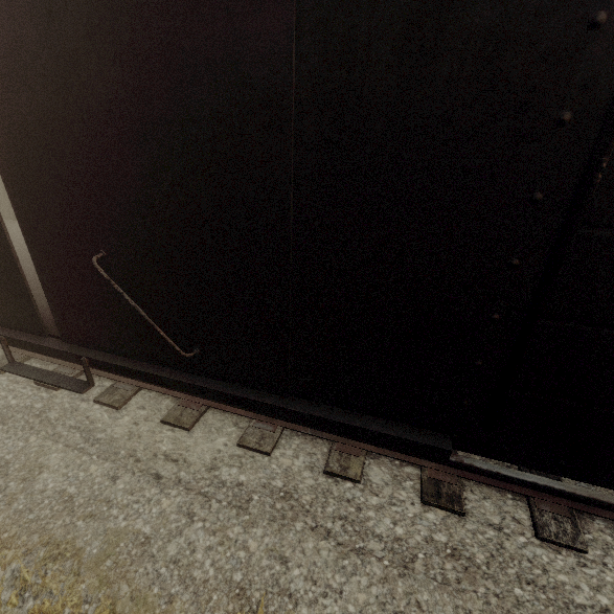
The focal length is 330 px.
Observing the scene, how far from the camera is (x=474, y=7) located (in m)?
1.47

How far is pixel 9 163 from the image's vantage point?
2521 millimetres

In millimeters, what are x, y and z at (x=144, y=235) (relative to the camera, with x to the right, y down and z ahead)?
(-1189, -514, 2440)

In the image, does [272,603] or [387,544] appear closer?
[272,603]

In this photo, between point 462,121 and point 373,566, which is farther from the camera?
point 373,566

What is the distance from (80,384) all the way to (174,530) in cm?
167

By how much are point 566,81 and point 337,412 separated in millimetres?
2276

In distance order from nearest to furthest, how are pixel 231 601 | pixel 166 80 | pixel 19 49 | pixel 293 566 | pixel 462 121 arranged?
pixel 462 121, pixel 166 80, pixel 19 49, pixel 231 601, pixel 293 566

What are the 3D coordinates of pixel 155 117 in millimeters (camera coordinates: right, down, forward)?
(-920, -1139, 2042)

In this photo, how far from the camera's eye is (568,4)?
139 cm

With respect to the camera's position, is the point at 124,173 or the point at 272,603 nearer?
the point at 124,173

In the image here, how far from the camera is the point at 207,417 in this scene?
4122 millimetres

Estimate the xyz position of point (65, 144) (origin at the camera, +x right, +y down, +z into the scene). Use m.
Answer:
(-1.67, -1.11, 2.31)

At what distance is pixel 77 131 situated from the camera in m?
2.23

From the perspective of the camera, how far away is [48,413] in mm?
4122

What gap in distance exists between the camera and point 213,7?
1716 millimetres

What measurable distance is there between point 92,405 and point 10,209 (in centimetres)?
601

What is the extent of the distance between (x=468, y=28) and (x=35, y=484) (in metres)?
5.05

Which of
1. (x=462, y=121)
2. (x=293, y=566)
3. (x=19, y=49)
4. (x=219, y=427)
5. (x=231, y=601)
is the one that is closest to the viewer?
(x=462, y=121)

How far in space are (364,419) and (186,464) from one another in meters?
2.21

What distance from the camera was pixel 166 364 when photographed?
2.98 m

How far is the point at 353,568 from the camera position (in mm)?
2848

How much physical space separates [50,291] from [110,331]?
66 centimetres
